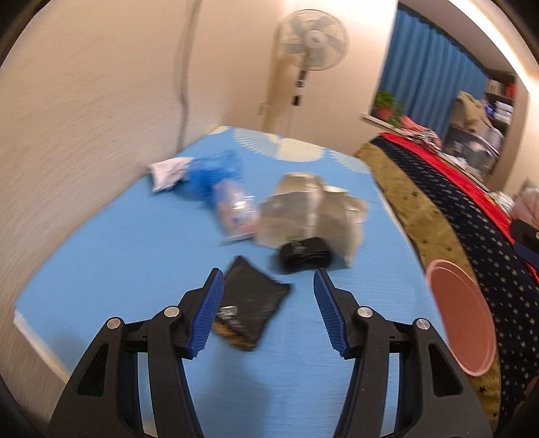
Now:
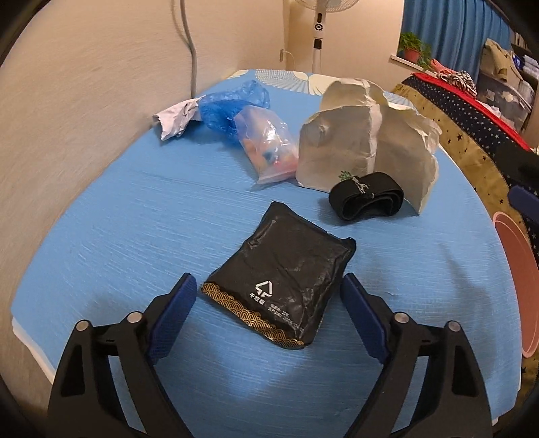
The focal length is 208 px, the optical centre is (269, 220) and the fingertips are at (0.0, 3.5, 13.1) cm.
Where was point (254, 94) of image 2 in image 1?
[231, 162]
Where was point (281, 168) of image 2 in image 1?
[244, 231]
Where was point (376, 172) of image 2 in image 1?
[314, 237]
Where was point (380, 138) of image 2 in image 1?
[320, 212]
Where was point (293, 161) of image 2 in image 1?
[254, 226]
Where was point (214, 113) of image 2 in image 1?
[198, 179]
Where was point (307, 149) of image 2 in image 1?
[264, 219]
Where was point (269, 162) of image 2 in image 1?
[236, 225]
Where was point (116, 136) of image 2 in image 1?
[116, 179]
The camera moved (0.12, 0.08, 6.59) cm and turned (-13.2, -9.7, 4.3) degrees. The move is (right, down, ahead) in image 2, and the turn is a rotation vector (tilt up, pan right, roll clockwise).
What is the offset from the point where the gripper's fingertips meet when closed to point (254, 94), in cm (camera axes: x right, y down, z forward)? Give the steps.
In image 1: (231, 162)
Lens distortion: too large to triangulate
Estimated depth ≈ 22.5 cm
Right of the camera ≈ -1.9 cm
Down from the camera ≈ -15.7 cm
From the fingertips = (right, down, depth) - fingertips = (-1.9, -15.7, 22.5) - (0.0, 3.5, 13.1) = (-1.9, -19.2, 9.4) cm
Would the fingertips close on that exact spot? no
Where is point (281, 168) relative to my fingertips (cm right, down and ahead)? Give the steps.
In image 1: (244, 231)
Lens distortion: small
Without the rotation = (244, 231) rotated by (13.2, 9.7, -4.3) degrees = (278, 183)
Shift in y = 183 - 168 = 15 px
Pixels from centre = 183 - 220 = -37 px
Depth = (focal length * move down - pixels from centre * move ahead) / shift = (208 * 0.08 - (-37) * 6.59) / 15 = (16.64 - (-243.83)) / 15 = 260.47 / 15 = 17.4 cm
Right of the camera = (x - centre x) * depth / focal length = (281 - 269) * 17.4 / 208 = 1.0 cm
Down from the camera = (y - centre y) * depth / focal length = (168 - 220) * 17.4 / 208 = -4.3 cm
From the fingertips = (right, down, depth) - fingertips = (1.0, -4.3, 17.4) - (0.0, 3.5, 13.1) = (1.0, -7.8, 4.3) cm
Would the fingertips close on that exact spot? no
